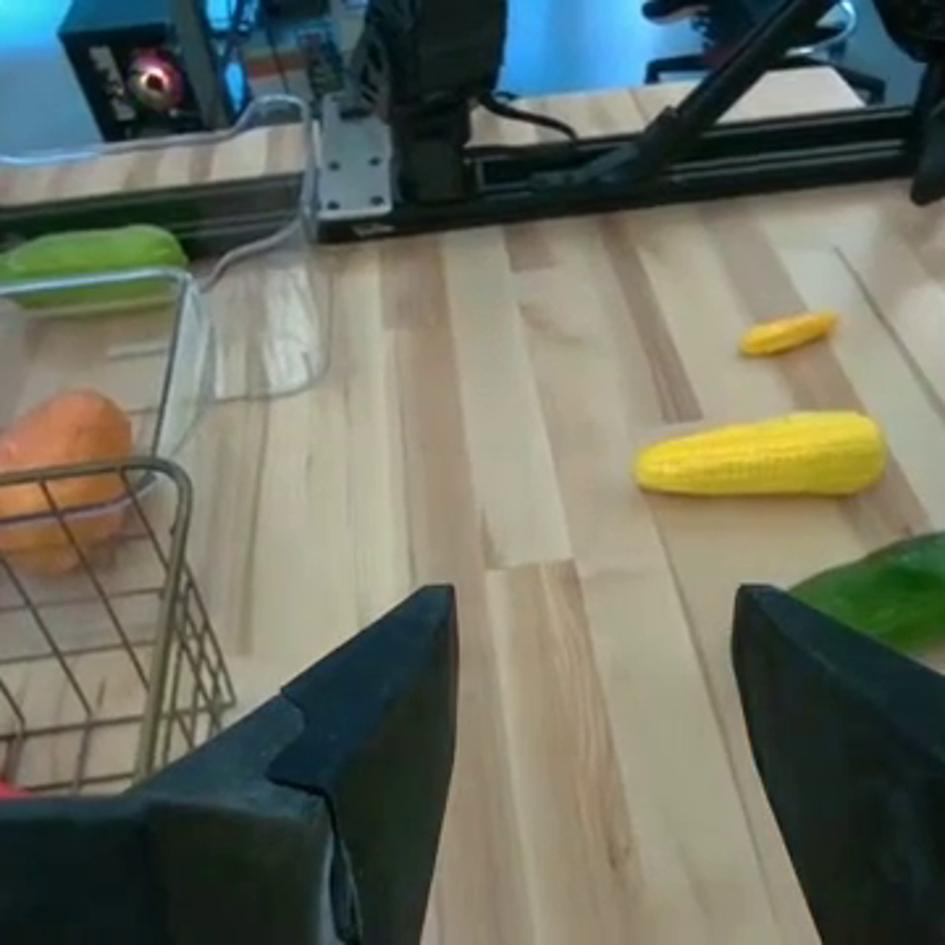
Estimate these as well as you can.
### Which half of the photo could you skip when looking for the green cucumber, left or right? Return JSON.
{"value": "left"}

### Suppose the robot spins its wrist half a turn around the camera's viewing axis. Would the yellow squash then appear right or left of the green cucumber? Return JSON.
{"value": "right"}

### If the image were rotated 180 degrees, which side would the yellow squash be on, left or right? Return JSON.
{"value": "left"}

